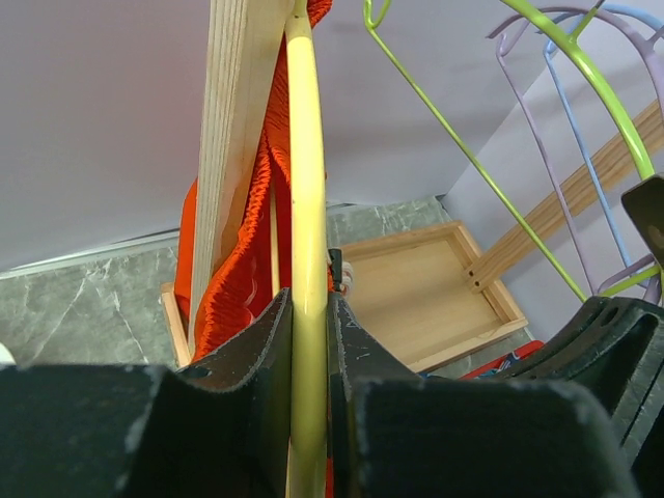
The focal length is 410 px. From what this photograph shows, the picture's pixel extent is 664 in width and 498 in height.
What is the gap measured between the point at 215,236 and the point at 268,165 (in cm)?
7.2

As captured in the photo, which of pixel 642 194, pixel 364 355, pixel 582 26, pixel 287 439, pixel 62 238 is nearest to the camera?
pixel 364 355

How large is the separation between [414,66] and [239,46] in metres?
0.493

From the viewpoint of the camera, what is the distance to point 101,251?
61.5 cm

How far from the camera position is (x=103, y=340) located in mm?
544

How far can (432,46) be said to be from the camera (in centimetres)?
56.9

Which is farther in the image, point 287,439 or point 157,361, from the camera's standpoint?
point 157,361

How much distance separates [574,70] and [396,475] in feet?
2.584

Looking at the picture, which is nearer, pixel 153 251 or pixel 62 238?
pixel 62 238

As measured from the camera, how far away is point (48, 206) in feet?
1.719

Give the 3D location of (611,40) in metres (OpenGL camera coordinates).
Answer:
(0.414, 0.310, -0.591)

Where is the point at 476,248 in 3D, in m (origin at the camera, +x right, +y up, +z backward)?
(0.282, 0.006, -0.781)

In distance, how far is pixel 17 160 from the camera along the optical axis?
452mm

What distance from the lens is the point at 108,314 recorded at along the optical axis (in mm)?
565

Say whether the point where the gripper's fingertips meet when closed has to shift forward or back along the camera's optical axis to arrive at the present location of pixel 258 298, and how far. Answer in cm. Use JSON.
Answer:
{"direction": "forward", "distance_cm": 7.9}

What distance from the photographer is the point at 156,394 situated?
0.037m

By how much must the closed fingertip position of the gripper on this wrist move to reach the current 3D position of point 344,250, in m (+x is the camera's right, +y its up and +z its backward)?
(0.030, 0.019, -0.543)

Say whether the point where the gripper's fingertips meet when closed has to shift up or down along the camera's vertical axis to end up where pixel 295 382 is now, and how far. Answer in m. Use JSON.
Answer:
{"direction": "down", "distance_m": 0.021}

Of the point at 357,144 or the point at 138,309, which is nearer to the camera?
the point at 138,309

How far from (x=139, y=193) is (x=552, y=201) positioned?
606 mm

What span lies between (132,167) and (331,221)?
0.365 metres

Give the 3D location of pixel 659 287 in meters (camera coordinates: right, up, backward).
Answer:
(0.222, -0.025, -0.271)

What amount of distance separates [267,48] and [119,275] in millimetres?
537

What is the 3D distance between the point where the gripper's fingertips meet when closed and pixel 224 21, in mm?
123

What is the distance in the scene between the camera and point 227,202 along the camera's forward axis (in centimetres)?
23.8

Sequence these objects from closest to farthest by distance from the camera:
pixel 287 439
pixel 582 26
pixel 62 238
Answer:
pixel 287 439 < pixel 582 26 < pixel 62 238

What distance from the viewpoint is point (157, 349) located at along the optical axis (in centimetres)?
55.8
